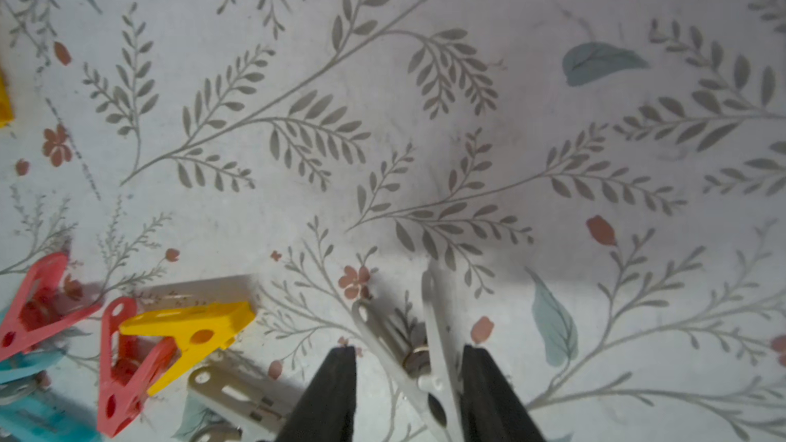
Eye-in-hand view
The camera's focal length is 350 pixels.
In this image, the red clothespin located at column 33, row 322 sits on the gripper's left.
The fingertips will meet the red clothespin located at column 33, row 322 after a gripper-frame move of 16.8 cm to the left, 3.6 cm down and 4.6 cm forward.
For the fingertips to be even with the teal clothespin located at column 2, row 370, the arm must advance 3.9 cm.
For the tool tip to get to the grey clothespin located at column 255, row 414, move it 6.0 cm to the left, 5.0 cm down and 1.8 cm forward.
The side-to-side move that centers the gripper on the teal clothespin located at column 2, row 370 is 18.5 cm to the left.
